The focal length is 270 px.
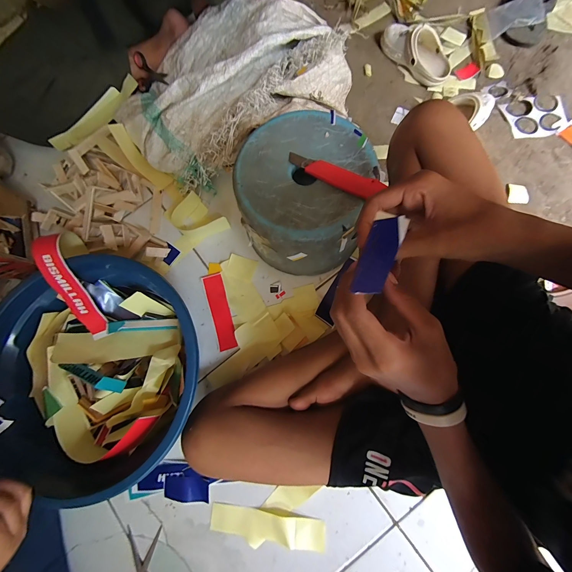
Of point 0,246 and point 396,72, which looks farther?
point 396,72

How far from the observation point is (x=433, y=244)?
226 millimetres

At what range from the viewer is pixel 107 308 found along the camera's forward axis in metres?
0.498

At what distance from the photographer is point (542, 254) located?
0.764 feet

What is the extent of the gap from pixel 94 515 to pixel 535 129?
50.97 inches

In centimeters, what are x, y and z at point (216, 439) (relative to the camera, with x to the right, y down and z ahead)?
(-9.9, 22.0, 38.4)

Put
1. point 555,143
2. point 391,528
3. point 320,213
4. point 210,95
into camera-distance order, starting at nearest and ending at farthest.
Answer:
point 320,213
point 391,528
point 210,95
point 555,143

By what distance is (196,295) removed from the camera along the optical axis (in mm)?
548

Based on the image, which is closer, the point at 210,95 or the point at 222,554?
the point at 222,554

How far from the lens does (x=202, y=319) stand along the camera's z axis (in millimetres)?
542

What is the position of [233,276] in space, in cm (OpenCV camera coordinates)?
(-10.9, -2.0, 55.5)

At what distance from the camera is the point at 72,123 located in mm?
619

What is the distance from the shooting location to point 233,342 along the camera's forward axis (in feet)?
1.725

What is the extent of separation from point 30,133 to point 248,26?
52.6 cm

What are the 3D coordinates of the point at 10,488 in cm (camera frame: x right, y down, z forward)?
(-31.9, 23.5, 31.0)

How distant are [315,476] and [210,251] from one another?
444 millimetres

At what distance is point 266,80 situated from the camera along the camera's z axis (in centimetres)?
51.2

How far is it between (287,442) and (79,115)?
0.821 meters

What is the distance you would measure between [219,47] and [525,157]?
76.9 centimetres

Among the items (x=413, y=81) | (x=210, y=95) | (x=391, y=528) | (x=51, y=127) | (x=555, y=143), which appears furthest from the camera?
(x=413, y=81)

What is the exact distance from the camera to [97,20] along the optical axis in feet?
1.910

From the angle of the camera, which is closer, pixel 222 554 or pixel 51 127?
pixel 222 554

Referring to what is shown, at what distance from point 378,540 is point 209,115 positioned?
2.762 feet
